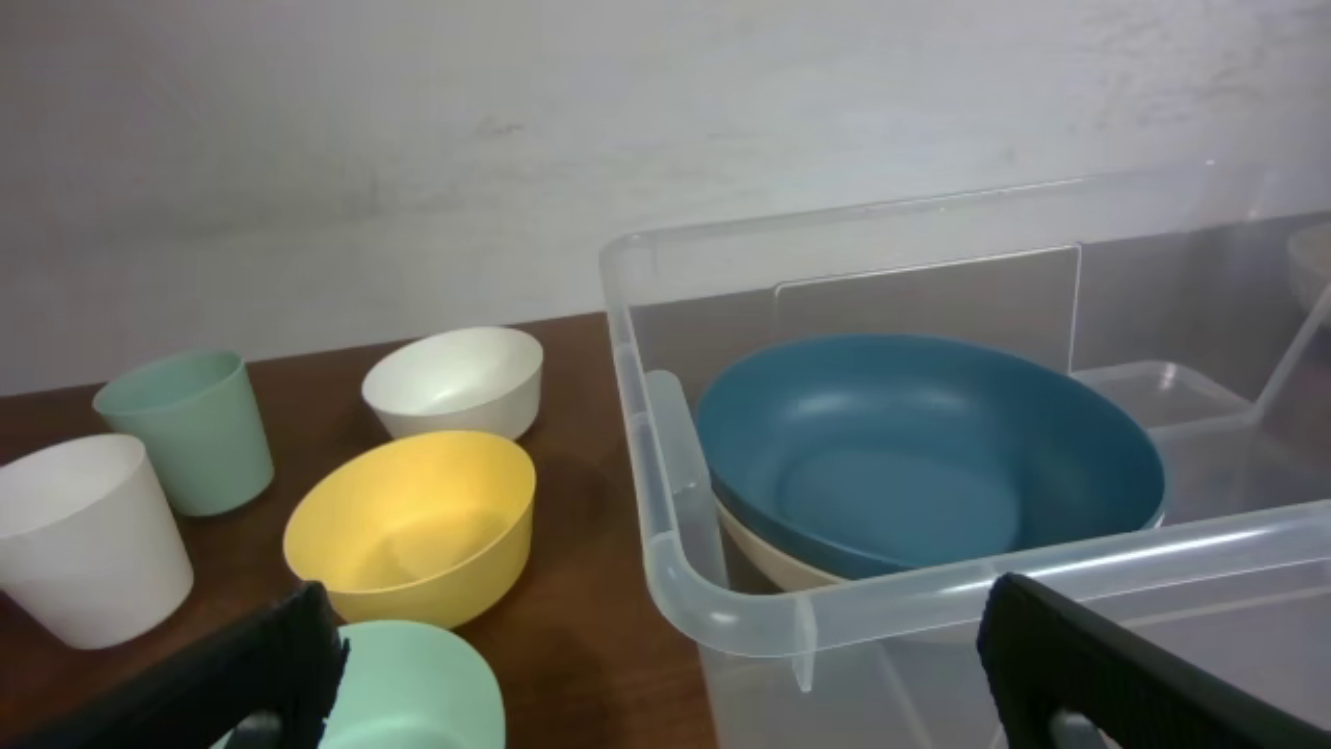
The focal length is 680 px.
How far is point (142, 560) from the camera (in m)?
0.322
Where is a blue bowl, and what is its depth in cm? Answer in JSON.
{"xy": [907, 450], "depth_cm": 36.5}
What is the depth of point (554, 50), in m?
0.534
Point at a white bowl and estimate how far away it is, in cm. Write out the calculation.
Pixel: (454, 381)
Opposite edges: (362, 382), (539, 382)
Apparent size = 539 - 362 = 177 px
Actual size: about 12.1 cm
Depth = focal length * actual size / apparent size = 680 * 12.1 / 177 = 46.5 cm
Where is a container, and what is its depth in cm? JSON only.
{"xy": [94, 562], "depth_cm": 30.4}
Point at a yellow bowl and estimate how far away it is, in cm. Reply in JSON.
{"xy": [408, 529], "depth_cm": 37.3}
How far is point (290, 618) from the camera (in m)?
0.083
